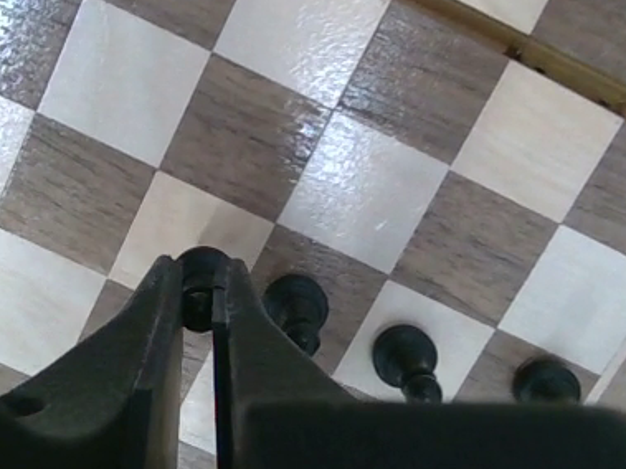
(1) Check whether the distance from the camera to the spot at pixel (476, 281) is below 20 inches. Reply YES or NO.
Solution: YES.
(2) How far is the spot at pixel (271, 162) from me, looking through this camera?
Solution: Around 6.5 inches.
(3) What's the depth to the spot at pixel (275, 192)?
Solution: Around 6.6 inches.
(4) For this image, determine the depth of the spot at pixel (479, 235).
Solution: Around 6.9 inches.
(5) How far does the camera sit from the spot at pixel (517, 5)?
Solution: Around 6.2 inches.
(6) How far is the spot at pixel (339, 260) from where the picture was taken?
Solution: Around 6.8 inches.
